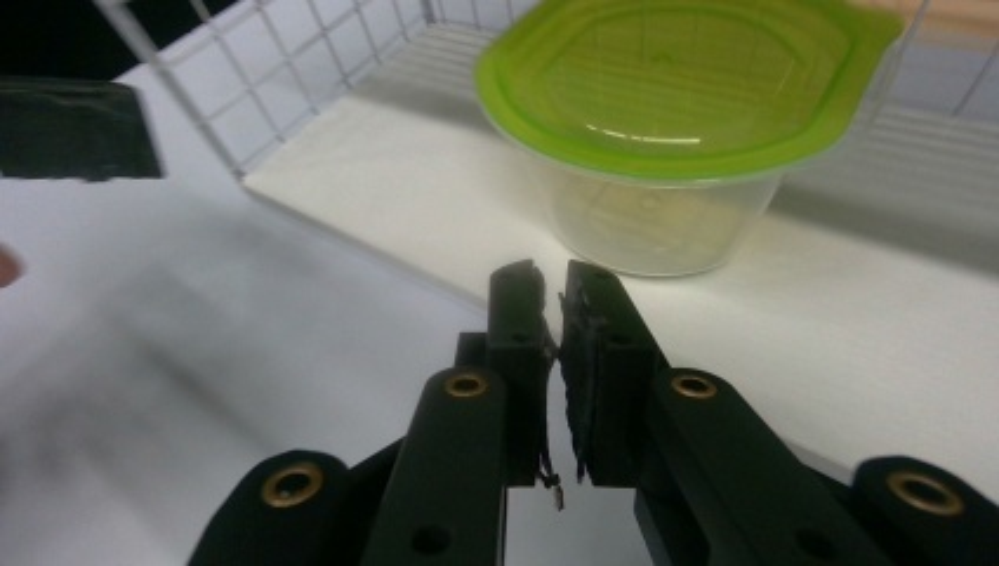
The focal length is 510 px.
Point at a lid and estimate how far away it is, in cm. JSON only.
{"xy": [667, 64], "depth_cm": 15.3}
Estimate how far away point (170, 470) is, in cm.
17.4
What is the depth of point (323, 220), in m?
0.22
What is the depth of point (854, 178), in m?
0.18
